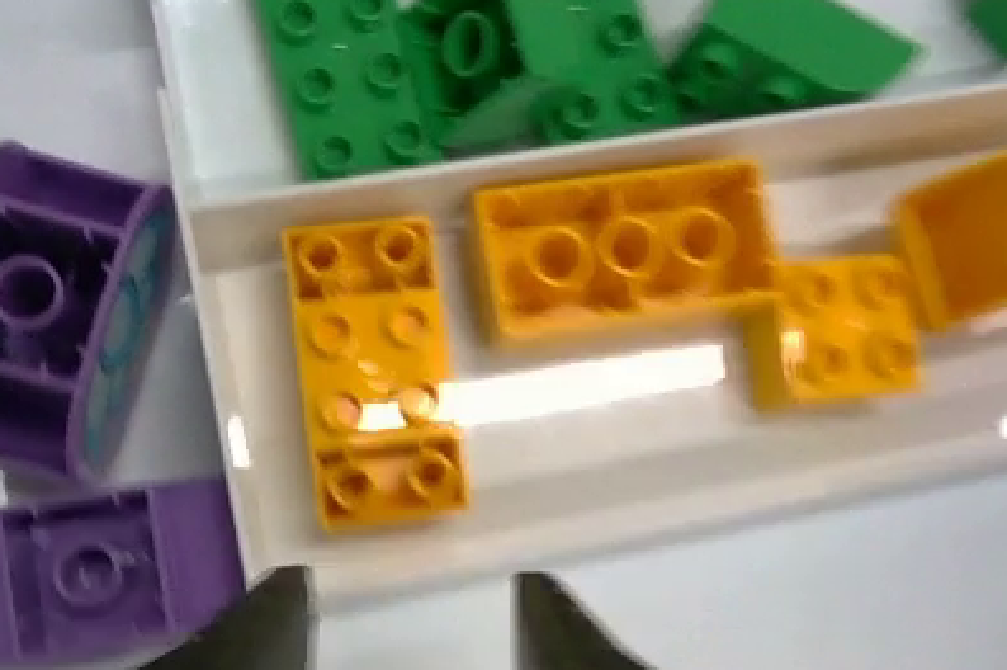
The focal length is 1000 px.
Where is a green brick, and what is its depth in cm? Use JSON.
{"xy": [325, 6], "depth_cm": 21.9}
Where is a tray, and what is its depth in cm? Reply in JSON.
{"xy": [602, 445], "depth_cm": 22.9}
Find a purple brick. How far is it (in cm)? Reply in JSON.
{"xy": [49, 290], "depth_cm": 18.7}
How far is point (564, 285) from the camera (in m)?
0.209
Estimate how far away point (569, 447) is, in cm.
22.9
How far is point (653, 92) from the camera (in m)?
0.226
